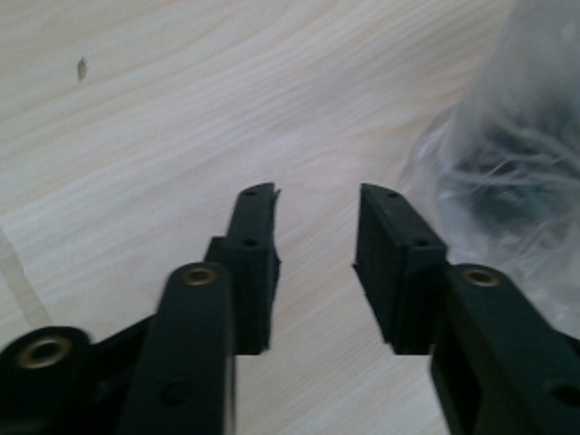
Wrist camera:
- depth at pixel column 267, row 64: 0.250 meters
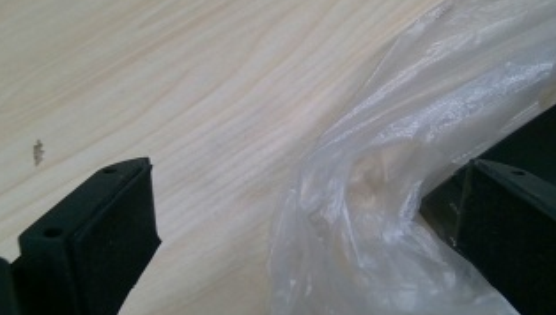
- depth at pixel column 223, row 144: 0.223 meters
